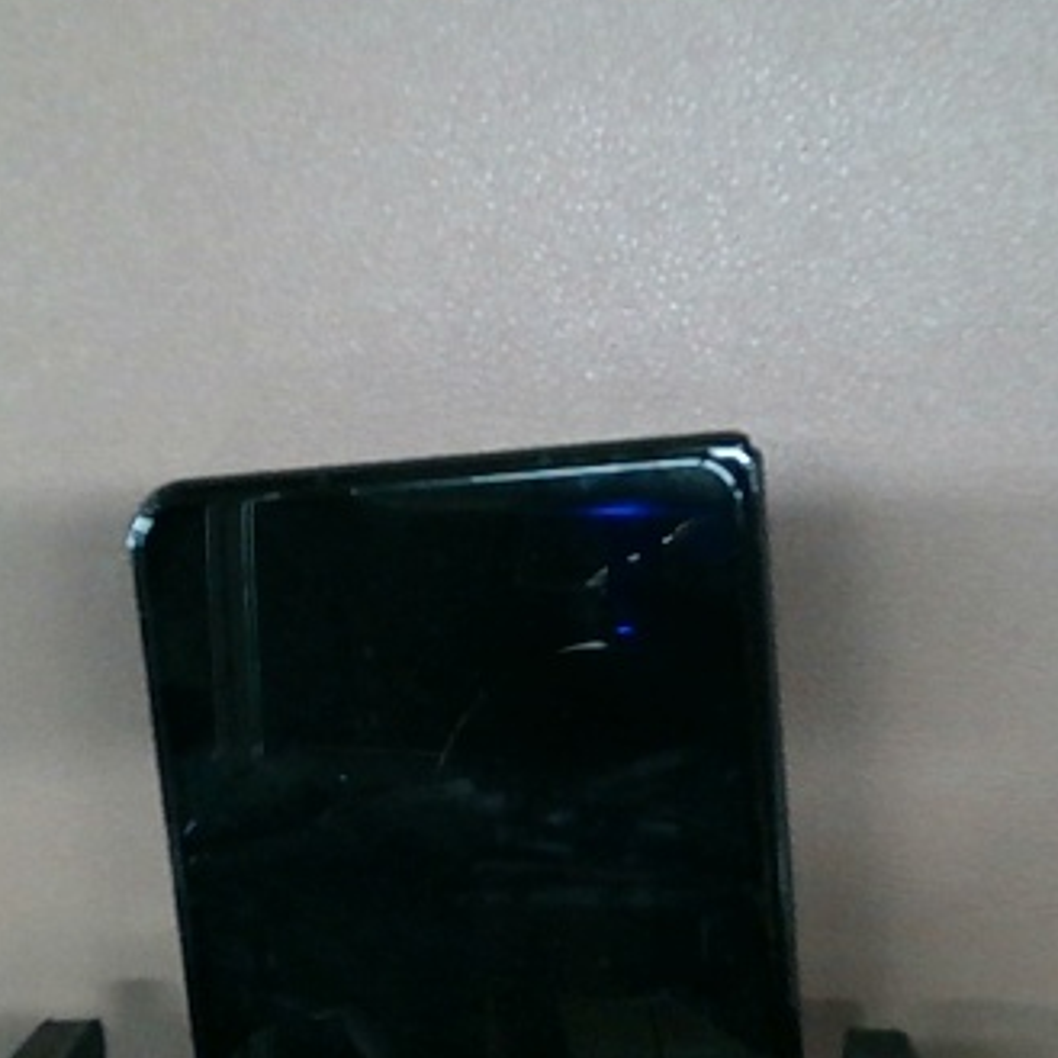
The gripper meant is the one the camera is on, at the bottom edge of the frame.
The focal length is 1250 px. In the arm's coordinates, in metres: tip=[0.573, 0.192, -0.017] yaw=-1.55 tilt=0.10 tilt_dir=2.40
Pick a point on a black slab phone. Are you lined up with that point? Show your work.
Black slab phone: pixel (464, 689)
Going straight down, the gripper lands at: (478, 1054)
Error right in the picture: about 0.003 m
Error up in the picture: about 0.054 m
Picture right, in the arm's axes = (cos(yaw), sin(yaw)) = (cos(-1.55), sin(-1.55)) = (0.021, -1.000)
Picture up, in the arm's axes = (-sin(yaw), cos(yaw)) = (1.000, 0.021)
Move = error right * picture right + error up * picture up = 0.003 * (0.021, -1.000) + 0.054 * (1.000, 0.021) = (0.054, -0.002) m
New position = tip + move = (0.573, 0.192) + (0.054, -0.002) = (0.627, 0.190) m
Distance to move = sqrt(0.054^2 + (-0.002)^2) = 0.054 m
Lined up (within 0.02 m)? 0.054 >= 0.02, so no
